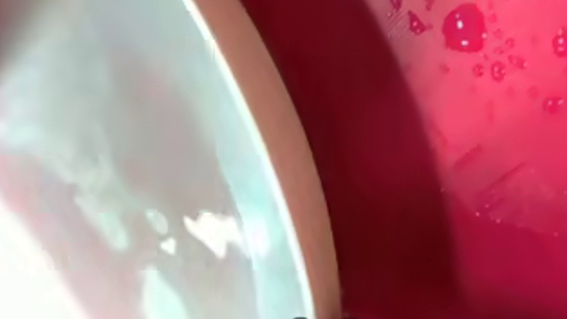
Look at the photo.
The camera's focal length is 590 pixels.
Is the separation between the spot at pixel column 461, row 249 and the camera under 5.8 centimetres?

no

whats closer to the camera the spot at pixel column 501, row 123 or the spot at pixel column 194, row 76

spot at pixel column 501, row 123

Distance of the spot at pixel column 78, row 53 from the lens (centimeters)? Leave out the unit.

12.4

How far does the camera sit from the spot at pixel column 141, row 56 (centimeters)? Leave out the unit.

11.2

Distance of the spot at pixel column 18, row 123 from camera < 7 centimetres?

no

